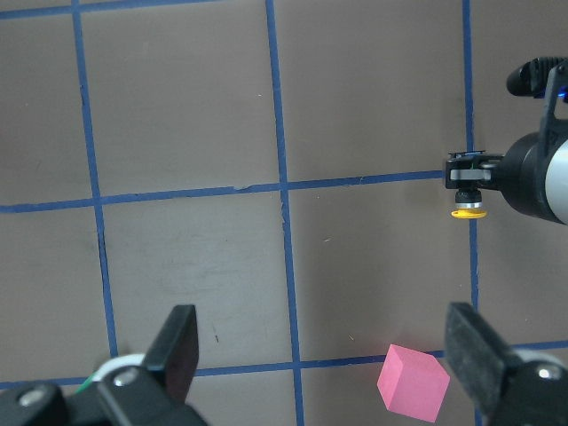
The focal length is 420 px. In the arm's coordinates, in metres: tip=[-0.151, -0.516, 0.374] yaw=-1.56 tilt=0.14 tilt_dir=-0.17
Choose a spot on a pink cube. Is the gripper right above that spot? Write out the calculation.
Pink cube: at (413, 382)
Going straight down, the gripper lands at: (300, 222)
Gap right in the picture: about 0.128 m
Gap up in the picture: about -0.182 m
Picture right, in the arm's axes = (cos(yaw), sin(yaw)) = (cos(-1.56), sin(-1.56)) = (0.011, -1.000)
Picture up, in the arm's axes = (-sin(yaw), cos(yaw)) = (1.000, 0.011)
Move = gap right * picture right + gap up * picture up = 0.128 * (0.011, -1.000) + (-0.182) * (1.000, 0.011) = (-0.181, -0.130) m
New position = tip + move = (-0.151, -0.516) + (-0.181, -0.130) = (-0.332, -0.646) m
Distance to move = sqrt((-0.181)^2 + (-0.130)^2) = 0.223 m
Lined up (within 0.02 m)? 0.223 >= 0.02, so no
